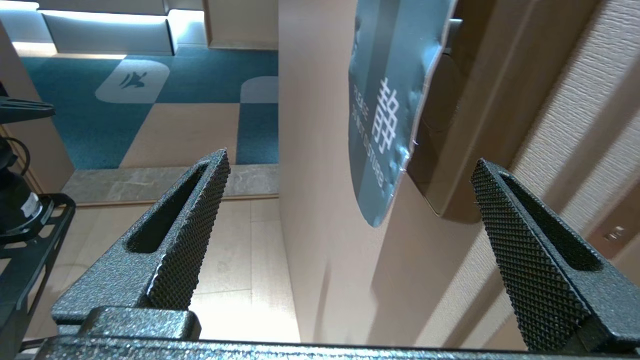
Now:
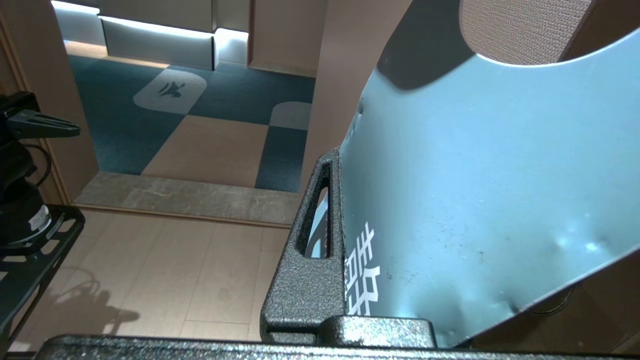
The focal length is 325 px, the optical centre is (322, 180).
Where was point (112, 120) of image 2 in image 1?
[77, 118]
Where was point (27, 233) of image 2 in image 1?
[22, 220]
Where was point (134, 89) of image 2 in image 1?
[94, 84]
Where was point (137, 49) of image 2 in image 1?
[89, 42]
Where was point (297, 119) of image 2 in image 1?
[266, 93]
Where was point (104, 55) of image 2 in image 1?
[53, 53]
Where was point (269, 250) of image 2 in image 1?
[259, 220]
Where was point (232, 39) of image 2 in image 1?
[188, 19]
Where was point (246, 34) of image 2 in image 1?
[201, 12]
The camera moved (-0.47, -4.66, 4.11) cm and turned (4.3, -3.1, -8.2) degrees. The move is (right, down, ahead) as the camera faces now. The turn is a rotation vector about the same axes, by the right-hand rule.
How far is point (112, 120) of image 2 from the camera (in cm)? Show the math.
In image 1: (77, 118)
Lens distortion: small
Without the rotation = (77, 118) rotated by (-4.3, 3.1, 8.2) degrees = (116, 114)
Parallax in y = 114 - 120 = -6 px, too small to triangulate
Estimated depth ≈ 189.7 cm
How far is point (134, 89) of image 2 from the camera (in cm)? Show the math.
In image 1: (94, 84)
Lens distortion: small
Without the rotation = (94, 84) rotated by (-4.3, 3.1, 8.2) degrees = (137, 84)
Parallax in y = 84 - 89 = -5 px, too small to triangulate
Estimated depth ≈ 227.6 cm
